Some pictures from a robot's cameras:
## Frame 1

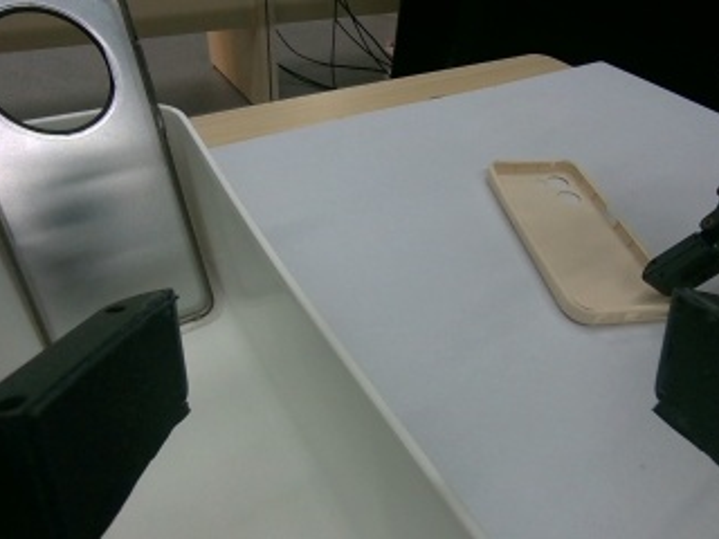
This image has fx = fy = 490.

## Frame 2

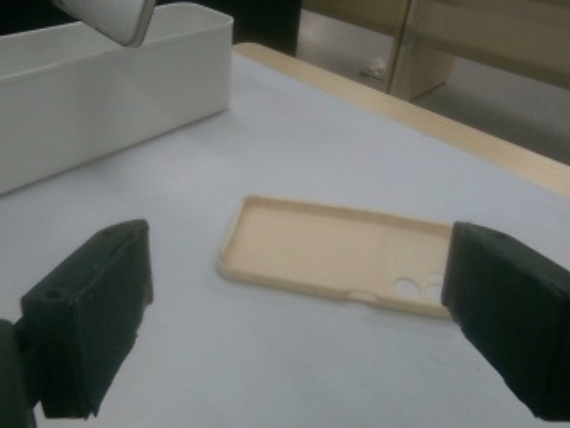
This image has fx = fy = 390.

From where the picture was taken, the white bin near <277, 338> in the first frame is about 8 inches away.
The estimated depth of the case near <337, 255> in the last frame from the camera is 11 inches.
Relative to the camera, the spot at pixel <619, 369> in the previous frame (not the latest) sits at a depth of 10 inches.
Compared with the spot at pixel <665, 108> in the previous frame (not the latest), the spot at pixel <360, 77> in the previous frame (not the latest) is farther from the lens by 62 inches.
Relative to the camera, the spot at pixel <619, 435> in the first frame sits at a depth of 9 inches.
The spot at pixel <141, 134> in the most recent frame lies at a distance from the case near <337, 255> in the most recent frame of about 9 inches.
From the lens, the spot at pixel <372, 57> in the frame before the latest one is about 88 inches away.
